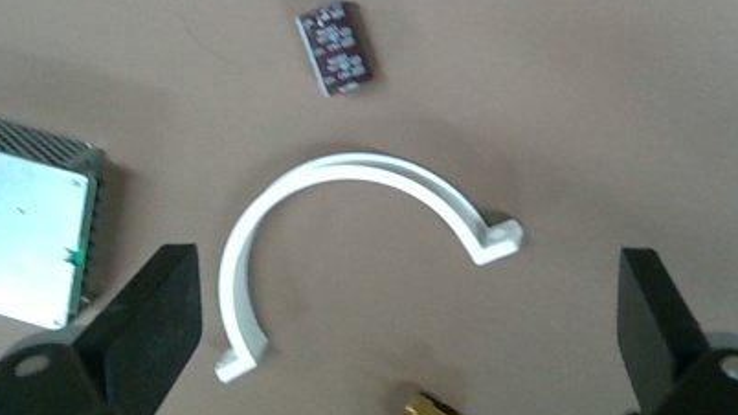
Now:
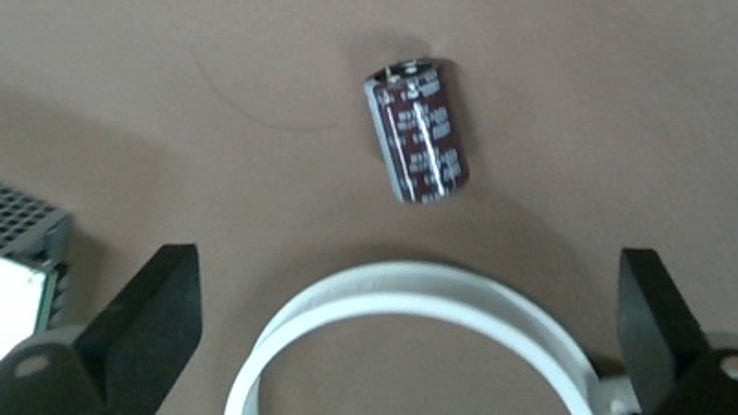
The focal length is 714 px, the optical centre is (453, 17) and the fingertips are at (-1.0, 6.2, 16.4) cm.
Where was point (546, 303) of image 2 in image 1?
[445, 174]
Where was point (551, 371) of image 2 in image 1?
[450, 217]
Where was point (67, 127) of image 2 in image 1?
[96, 84]
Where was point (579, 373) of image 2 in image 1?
[472, 222]
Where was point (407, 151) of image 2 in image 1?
[325, 57]
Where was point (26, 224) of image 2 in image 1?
[72, 154]
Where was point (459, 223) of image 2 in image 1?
[375, 117]
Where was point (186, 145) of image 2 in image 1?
[181, 86]
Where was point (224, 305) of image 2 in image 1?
[215, 203]
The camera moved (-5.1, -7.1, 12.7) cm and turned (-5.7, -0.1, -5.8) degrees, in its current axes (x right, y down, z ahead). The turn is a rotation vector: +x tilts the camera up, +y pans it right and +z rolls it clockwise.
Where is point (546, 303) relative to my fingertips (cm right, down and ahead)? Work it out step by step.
Same point in image 1: (445, 174)
Lens distortion: small
Without the rotation = (445, 174) rotated by (5.7, 0.1, 5.8) degrees = (434, 99)
Parallax in y = 99 - 303 = -204 px
Pixels from centre = 99 - 17 = 82 px
Depth = (focal length * move down - pixels from centre * move ahead) / parallax = (714 * (-7.1) - 82 * 12.7) / (-204) = (-5069.4 - 1041.4) / (-204) = -6110.8 / (-204) = 30.0 cm
Right of the camera = (x - centre x) * depth / focal length = (546 - 453) * 30.0 / 714 = 3.9 cm
Down from the camera = (y - centre y) * depth / focal length = (303 - 17) * 30.0 / 714 = 12.0 cm
Offset = (right, down, depth) - fingertips = (3.9, 12.0, 30.0) - (-1.0, 6.2, 16.4) = (4.9, 5.8, 13.6) cm
Is that point where the fingertips would close? no
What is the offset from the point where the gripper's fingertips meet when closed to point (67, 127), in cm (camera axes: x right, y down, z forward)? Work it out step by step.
Same point in image 1: (96, 84)
Lens distortion: small
Without the rotation = (96, 84) rotated by (5.7, 0.1, 5.8) degrees = (97, -23)
Parallax in y = -23 - 127 = -150 px
Pixels from centre = -23 - 17 = -40 px
Depth = (focal length * move down - pixels from centre * move ahead) / parallax = (714 * (-7.1) - (-40) * 12.7) / (-150) = (-5069.4 - (-508)) / (-150) = -4561.4 / (-150) = 30.4 cm
Right of the camera ~ -16.6 cm
Down from the camera ~ 4.8 cm
Offset = (right, down, depth) - fingertips = (-16.6, 4.8, 30.4) - (-1.0, 6.2, 16.4) = (-15.6, -1.4, 14.0) cm
Is that point where the fingertips would close? no
